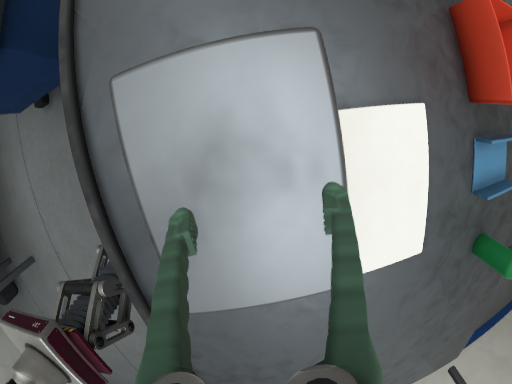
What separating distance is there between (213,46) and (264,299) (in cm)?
27.4

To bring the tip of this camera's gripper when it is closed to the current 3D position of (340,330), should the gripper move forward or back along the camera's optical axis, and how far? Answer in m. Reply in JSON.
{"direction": "back", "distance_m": 0.119}

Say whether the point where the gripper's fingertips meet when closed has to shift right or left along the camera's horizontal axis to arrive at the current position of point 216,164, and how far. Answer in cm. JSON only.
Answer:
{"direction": "left", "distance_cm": 3.7}

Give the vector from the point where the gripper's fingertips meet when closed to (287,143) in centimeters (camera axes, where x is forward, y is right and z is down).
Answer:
(3.1, 2.7, -5.7)

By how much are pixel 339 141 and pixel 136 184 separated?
0.203 m

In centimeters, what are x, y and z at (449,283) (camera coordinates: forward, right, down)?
(44.6, 53.9, 25.5)

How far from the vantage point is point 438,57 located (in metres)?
0.289

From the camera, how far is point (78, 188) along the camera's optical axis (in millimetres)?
1280

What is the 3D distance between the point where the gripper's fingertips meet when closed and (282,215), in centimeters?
5.7

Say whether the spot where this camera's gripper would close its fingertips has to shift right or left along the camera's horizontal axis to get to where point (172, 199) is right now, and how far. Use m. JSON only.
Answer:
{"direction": "left", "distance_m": 0.083}

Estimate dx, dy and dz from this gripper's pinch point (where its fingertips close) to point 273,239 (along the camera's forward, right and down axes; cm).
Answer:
(5.8, 1.6, 3.5)

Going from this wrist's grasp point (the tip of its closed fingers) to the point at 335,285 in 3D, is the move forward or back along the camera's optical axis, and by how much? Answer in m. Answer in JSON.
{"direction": "back", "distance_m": 0.099}

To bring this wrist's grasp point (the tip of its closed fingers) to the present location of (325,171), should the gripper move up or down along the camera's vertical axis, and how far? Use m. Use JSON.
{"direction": "up", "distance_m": 0.033}

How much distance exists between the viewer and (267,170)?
21.1cm

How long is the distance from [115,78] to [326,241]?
10.85 inches

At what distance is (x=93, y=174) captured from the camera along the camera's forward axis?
1.064 feet

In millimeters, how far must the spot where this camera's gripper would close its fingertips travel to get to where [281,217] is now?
58

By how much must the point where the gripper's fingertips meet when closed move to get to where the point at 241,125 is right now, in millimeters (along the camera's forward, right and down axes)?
(25, -14, -72)

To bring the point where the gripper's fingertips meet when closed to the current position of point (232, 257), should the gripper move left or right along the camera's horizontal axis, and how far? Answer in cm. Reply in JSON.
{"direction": "left", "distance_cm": 2.6}

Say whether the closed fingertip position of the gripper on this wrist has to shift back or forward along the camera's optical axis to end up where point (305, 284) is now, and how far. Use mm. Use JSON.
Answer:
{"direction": "forward", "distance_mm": 77}
